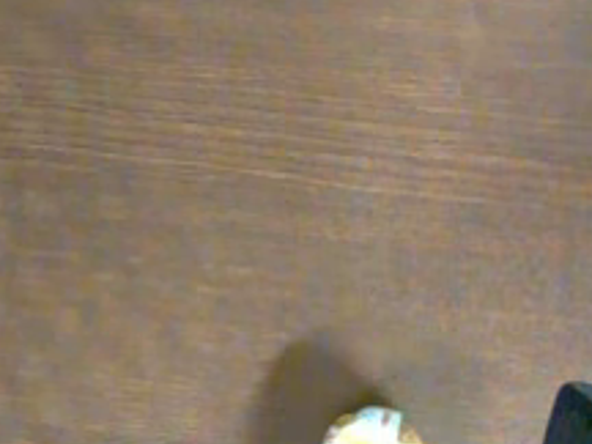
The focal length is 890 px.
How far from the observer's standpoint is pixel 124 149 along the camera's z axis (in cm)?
45.6

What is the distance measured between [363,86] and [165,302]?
14.9 centimetres

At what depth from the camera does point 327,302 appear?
0.457m

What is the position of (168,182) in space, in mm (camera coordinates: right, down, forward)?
(-66, -20, 456)

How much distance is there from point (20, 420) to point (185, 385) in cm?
8.5

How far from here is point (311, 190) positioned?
461mm

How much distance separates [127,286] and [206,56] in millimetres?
126

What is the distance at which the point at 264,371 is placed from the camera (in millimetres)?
452

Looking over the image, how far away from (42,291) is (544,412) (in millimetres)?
247

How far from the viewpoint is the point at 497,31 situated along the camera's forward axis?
1.549 feet

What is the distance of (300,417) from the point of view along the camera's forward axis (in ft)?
1.482

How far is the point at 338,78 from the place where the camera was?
1.530 ft

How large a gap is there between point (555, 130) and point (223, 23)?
0.567ft

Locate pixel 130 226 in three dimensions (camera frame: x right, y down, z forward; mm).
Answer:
(-85, 3, 453)

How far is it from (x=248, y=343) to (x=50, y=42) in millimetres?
188

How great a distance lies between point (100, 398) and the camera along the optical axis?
446 millimetres

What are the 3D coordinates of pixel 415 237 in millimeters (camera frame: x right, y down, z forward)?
(56, 6, 462)

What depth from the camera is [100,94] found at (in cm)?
45.8
